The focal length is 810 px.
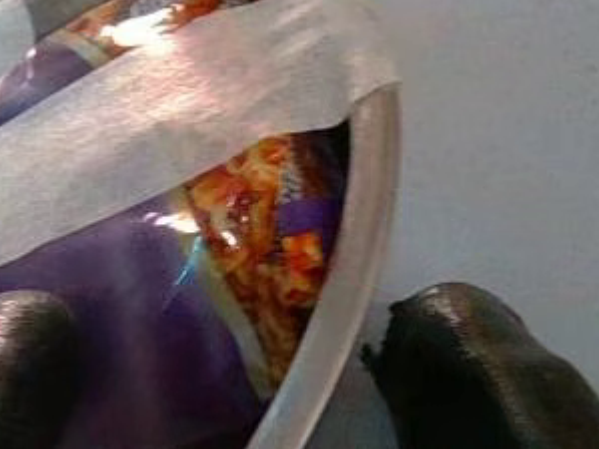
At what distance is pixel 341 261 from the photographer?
9.1 centimetres

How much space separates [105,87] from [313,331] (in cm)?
6.0

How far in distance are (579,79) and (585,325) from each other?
0.138ft

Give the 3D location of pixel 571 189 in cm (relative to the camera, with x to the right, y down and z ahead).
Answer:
(3.6, -0.4, 11.5)

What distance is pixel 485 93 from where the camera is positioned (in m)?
0.133

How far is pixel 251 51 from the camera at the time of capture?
119 millimetres

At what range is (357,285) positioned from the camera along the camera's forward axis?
8.8 cm

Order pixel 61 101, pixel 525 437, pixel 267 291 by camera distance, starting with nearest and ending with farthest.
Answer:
1. pixel 525 437
2. pixel 267 291
3. pixel 61 101

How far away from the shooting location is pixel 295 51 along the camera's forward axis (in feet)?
0.381

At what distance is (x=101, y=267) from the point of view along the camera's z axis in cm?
10.1

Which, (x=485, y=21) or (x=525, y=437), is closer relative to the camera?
(x=525, y=437)

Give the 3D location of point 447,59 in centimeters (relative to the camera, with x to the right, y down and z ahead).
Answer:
(2.4, -2.7, 14.2)

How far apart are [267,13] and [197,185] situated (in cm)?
3.4

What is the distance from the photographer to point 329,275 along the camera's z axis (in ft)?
0.299

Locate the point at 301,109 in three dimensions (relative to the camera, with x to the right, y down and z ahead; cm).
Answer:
(0.0, -1.5, 10.8)

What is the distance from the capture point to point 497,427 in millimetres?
73

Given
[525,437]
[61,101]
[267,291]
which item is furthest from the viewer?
[61,101]

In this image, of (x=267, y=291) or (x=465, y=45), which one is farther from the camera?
(x=465, y=45)

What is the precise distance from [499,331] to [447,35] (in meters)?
0.074

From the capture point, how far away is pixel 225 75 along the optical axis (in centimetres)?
11.7

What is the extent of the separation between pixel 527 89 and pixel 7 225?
0.080m

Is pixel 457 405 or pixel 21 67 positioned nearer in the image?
pixel 457 405

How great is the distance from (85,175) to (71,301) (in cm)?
2.3
